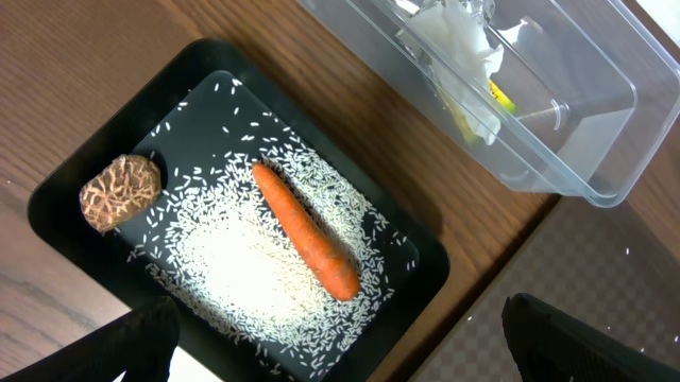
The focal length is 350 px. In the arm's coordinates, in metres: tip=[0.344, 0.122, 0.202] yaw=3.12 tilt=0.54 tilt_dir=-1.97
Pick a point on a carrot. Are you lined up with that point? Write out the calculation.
Carrot: pixel (324, 259)
Where the gripper would land: (290, 241)
Gap right in the image: about 0.026 m
Gap up in the image: about -0.013 m
Image right, in the arm's axes = (cos(yaw), sin(yaw)) = (cos(3.12), sin(3.12)) = (-1.000, 0.022)
Image up, in the arm's axes = (-sin(yaw), cos(yaw)) = (-0.022, -1.000)
Move = gap right * image right + gap up * image up = 0.026 * (-1.000, 0.022) + (-0.013) * (-0.022, -1.000) = (-0.026, 0.014) m
Goal = tip + move = (0.344, 0.122) + (-0.026, 0.014) = (0.318, 0.136) m
Length of the move = sqrt((-0.026)^2 + 0.014^2) = 0.030 m
Lined up (within 0.02 m)? 0.030 >= 0.02, so no
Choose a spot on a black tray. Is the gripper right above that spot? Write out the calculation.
Black tray: pixel (96, 253)
Where the gripper would land: (290, 241)
Gap right in the image: about -0.149 m
Gap up in the image: about -0.009 m
Image right, in the arm's axes = (cos(yaw), sin(yaw)) = (cos(3.12), sin(3.12)) = (-1.000, 0.022)
Image up, in the arm's axes = (-sin(yaw), cos(yaw)) = (-0.022, -1.000)
Move = gap right * image right + gap up * image up = -0.149 * (-1.000, 0.022) + (-0.009) * (-0.022, -1.000) = (0.149, 0.006) m
Goal = tip + move = (0.344, 0.122) + (0.149, 0.006) = (0.493, 0.128) m
Length of the move = sqrt(0.149^2 + 0.006^2) = 0.149 m
Lined up (within 0.02 m)? 0.149 >= 0.02, so no
